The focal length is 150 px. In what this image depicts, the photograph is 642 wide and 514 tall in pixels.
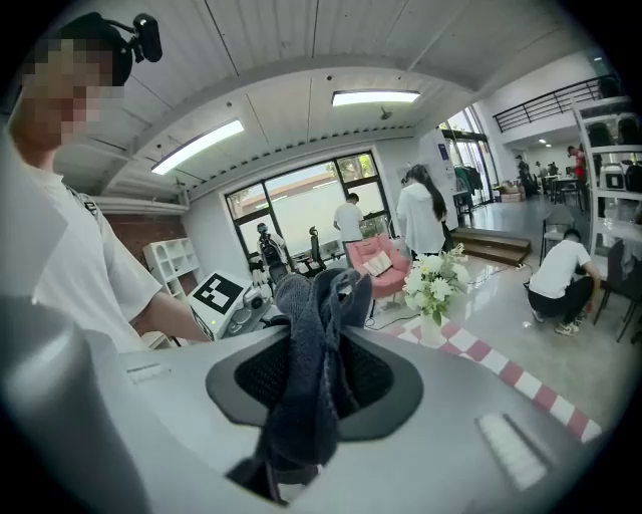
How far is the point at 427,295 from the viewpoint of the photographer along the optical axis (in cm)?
34.0

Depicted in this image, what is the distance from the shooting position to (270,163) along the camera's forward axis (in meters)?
2.684

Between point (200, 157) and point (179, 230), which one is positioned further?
point (179, 230)

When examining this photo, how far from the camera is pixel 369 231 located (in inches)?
132.77

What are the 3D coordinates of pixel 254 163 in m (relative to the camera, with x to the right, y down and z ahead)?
(-1.270, -1.788, 2.660)

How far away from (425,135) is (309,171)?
9.881ft

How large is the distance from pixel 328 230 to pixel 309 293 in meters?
3.218

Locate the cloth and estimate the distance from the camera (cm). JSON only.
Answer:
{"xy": [310, 361], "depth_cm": 8.4}

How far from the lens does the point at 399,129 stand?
8.775ft

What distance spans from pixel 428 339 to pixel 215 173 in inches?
147.12

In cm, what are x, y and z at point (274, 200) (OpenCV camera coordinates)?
(-93.4, -112.2, 310.8)

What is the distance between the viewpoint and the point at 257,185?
300.7 centimetres

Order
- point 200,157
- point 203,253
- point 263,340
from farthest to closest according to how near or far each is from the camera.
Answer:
1. point 203,253
2. point 200,157
3. point 263,340

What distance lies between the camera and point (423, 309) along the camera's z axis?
1.212 ft

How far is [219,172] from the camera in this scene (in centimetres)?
255.2

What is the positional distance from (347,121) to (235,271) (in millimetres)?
3682

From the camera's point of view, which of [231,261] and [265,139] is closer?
[265,139]

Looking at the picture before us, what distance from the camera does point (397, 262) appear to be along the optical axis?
1.787 meters
